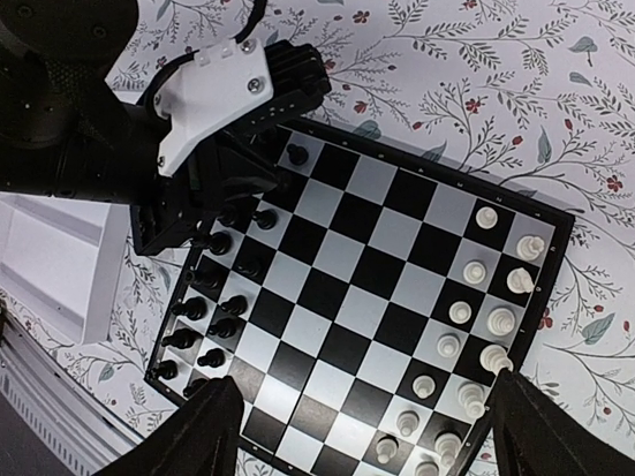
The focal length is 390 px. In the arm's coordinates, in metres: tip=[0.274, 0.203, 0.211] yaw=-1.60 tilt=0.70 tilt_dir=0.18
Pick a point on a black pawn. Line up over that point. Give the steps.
Black pawn: at (191, 309)
Spot straight below the gripper: (410, 330)
Offset right in the image ~ -0.179 m
Offset up in the image ~ 0.013 m
Image right, in the arm's axes = (cos(yaw), sin(yaw)) = (cos(-1.60), sin(-1.60)) = (-0.029, -1.000)
Image up, in the arm's axes = (-sin(yaw), cos(yaw)) = (1.000, -0.029)
Move = offset right * image right + offset up * image up = -0.179 * (-0.029, -1.000) + 0.013 * (1.000, -0.029) = (0.018, 0.179) m
Goal = tip + move = (0.274, 0.203) + (0.018, 0.179) = (0.292, 0.382) m
Length of the move = sqrt(0.018**2 + 0.179**2) = 0.180 m
Already lined up (within 0.02 m)? 0.180 >= 0.02, so no
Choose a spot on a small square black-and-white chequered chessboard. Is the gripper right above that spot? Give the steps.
Small square black-and-white chequered chessboard: at (371, 244)
Spot straight below the gripper: (410, 330)
Offset right in the image ~ -0.027 m
Offset up in the image ~ 0.063 m
Image right, in the arm's axes = (cos(yaw), sin(yaw)) = (cos(-1.60), sin(-1.60)) = (-0.029, -1.000)
Image up, in the arm's axes = (-sin(yaw), cos(yaw)) = (1.000, -0.029)
Move = offset right * image right + offset up * image up = -0.027 * (-0.029, -1.000) + 0.063 * (1.000, -0.029) = (0.064, 0.025) m
Goal = tip + move = (0.274, 0.203) + (0.064, 0.025) = (0.338, 0.228) m
Length of the move = sqrt(0.064**2 + 0.025**2) = 0.069 m
Lined up (within 0.02 m)? 0.069 >= 0.02, so no
